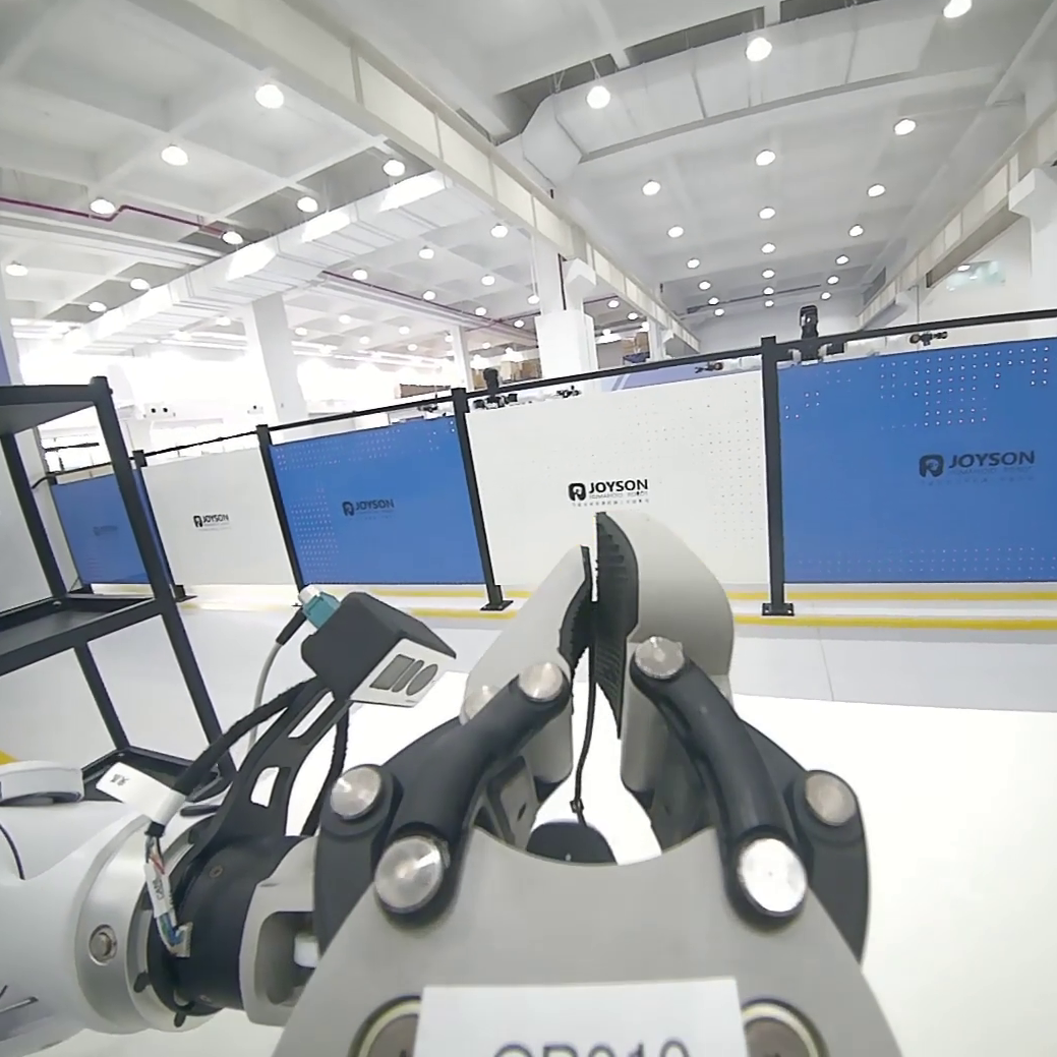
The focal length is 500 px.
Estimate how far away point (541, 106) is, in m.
3.641
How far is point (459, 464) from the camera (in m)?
2.704
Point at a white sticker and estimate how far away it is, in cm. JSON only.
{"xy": [138, 789], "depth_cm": 16.7}
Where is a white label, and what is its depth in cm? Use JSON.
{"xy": [694, 1017], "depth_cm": 4.7}
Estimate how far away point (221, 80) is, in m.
2.768
